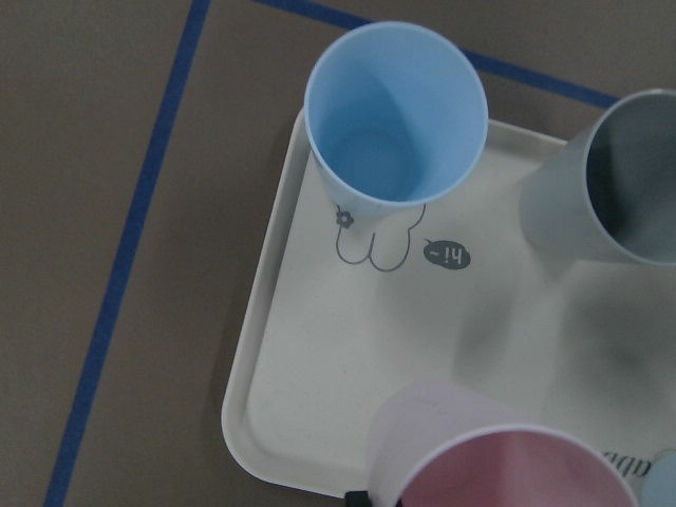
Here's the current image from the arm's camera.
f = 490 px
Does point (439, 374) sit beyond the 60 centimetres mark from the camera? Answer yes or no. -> no
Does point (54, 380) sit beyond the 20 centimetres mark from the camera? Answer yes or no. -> yes
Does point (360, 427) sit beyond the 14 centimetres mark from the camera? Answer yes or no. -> yes
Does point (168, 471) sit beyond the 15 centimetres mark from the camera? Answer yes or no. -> yes
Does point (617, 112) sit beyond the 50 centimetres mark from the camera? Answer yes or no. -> no
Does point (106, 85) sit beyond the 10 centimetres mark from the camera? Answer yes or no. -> yes
